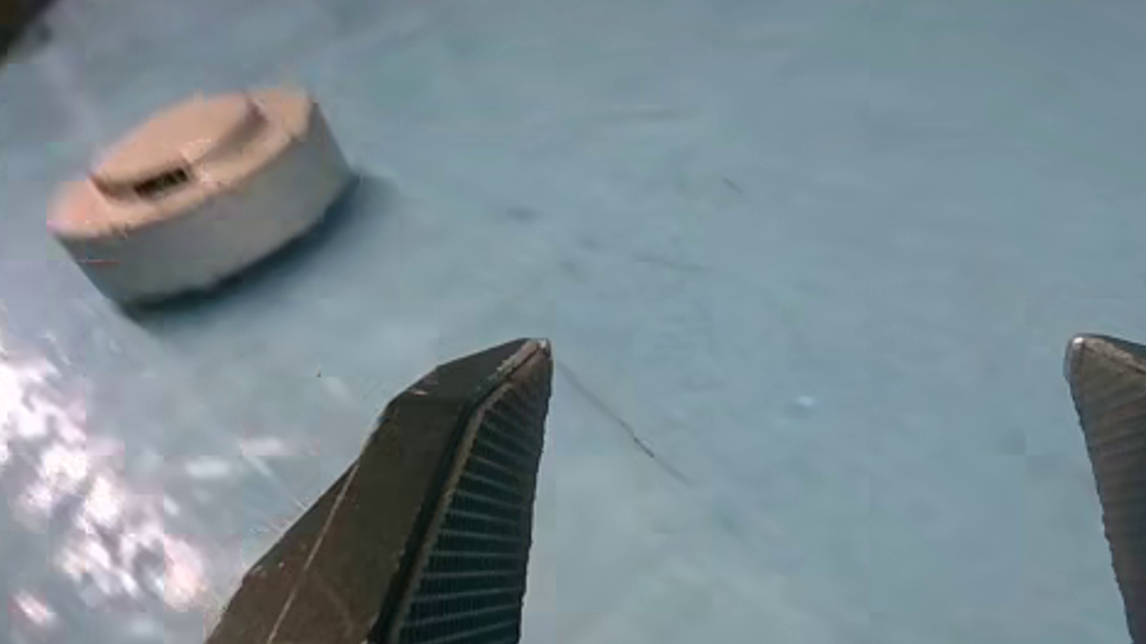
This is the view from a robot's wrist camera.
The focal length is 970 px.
Checking: how far is the motor housing from my camera right now? -> 315 mm
What does the motor housing measure across? -> 93 mm
